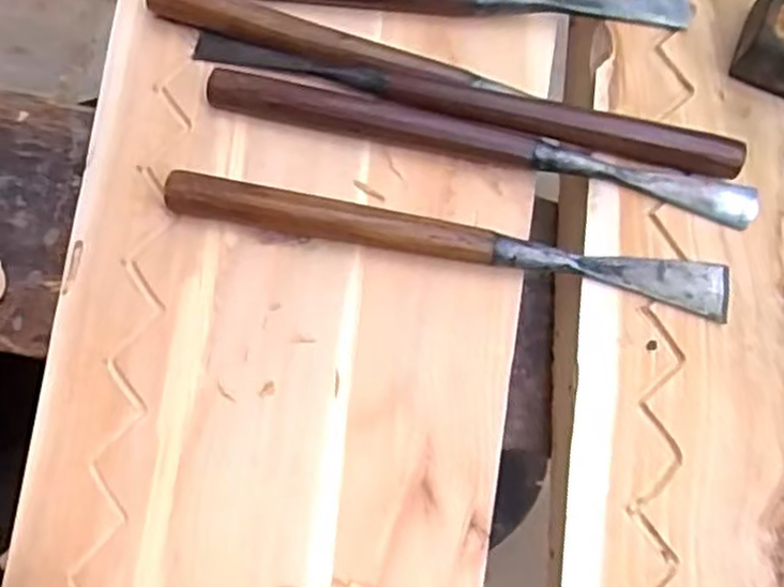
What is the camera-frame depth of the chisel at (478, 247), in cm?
33.2
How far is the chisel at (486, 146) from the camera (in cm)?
34.6
